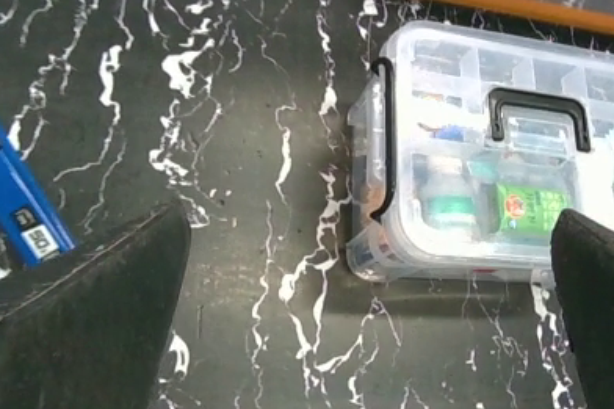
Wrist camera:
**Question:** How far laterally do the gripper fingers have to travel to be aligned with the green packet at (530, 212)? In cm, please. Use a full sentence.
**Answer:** Measured sideways from the fingers, the position of the green packet at (530, 212) is 10.4cm to the right.

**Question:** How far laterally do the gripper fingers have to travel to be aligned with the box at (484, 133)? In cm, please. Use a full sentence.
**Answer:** Measured sideways from the fingers, the position of the box at (484, 133) is 7.4cm to the right.

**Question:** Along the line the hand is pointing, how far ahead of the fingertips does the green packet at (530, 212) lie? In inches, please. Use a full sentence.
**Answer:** The approach depth from the fingertips to the green packet at (530, 212) is about 5.7in.

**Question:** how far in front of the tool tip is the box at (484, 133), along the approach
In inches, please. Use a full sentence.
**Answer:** Measured along the approach axis, the fingertips are short of the box at (484, 133) by 7.4in.

